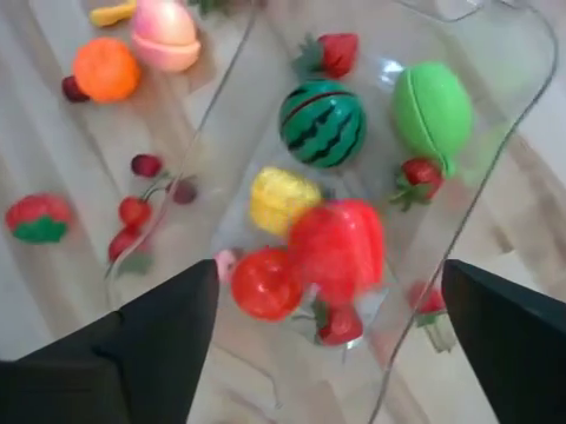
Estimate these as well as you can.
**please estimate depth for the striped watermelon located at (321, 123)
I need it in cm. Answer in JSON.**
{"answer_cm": 25.5}

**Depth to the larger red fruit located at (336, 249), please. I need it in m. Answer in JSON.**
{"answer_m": 0.250}

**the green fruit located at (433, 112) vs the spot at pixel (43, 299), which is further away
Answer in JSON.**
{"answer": "spot at pixel (43, 299)"}

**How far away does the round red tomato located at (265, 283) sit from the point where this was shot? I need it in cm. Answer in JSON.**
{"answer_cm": 27.4}

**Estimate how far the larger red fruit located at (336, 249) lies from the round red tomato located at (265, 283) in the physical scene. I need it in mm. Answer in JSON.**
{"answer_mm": 59}

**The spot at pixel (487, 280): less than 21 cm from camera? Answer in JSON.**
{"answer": true}

